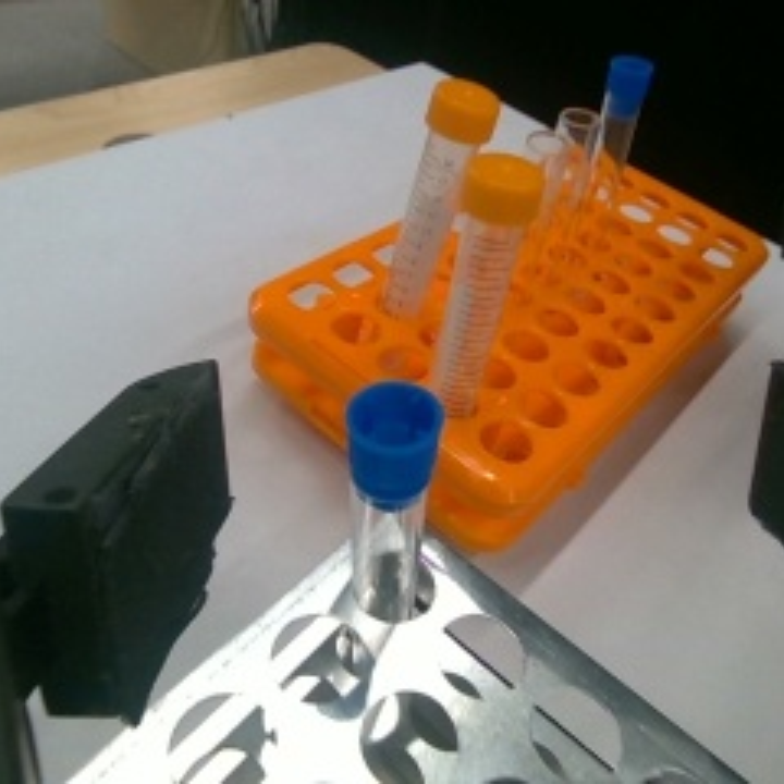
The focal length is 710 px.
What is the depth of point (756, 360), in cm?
36.4
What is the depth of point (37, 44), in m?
1.893
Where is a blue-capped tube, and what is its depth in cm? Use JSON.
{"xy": [396, 409], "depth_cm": 12.0}
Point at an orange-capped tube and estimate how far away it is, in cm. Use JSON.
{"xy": [462, 106], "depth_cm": 20.4}
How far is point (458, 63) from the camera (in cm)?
128.4
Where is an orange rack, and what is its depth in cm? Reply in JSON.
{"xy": [628, 295], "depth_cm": 29.7}
